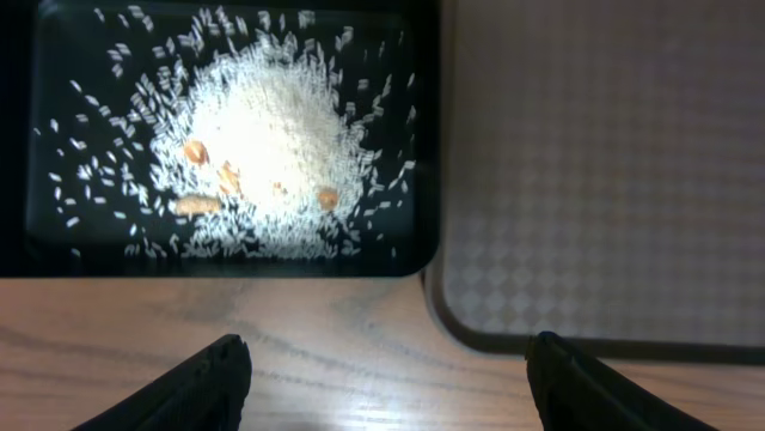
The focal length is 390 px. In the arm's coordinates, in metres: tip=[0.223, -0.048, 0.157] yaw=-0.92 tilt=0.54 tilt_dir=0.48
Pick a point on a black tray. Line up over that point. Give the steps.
Black tray: pixel (72, 259)
Going straight down, the gripper lands at: (358, 286)
Gap right in the image ≈ -0.181 m
Gap up in the image ≈ 0.016 m
Image right, in the arm's axes = (cos(yaw), sin(yaw)) = (cos(-0.92), sin(-0.92)) = (0.606, -0.796)
Image up, in the arm's axes = (-sin(yaw), cos(yaw)) = (0.796, 0.606)
Move = gap right · image right + gap up · image up = -0.181 · (0.606, -0.796) + 0.016 · (0.796, 0.606) = (-0.097, 0.154) m
Goal = tip + move = (0.223, -0.048) + (-0.097, 0.154) = (0.126, 0.106) m
Length of the move = √((-0.097)² + 0.154²) = 0.182 m
Lined up to begin with (within 0.02 m)? 0.182 ≥ 0.02, so no
